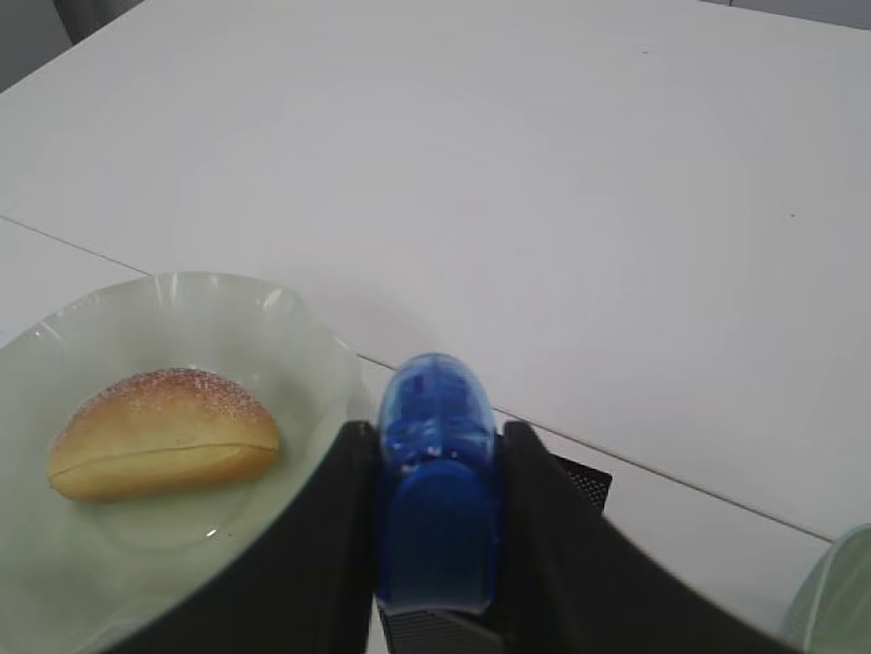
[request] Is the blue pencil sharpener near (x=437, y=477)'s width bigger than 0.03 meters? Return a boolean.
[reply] False
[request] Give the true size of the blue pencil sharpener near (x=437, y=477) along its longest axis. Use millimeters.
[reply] 41 millimeters
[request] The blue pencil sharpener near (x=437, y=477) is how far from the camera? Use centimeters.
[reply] 9.4 centimeters
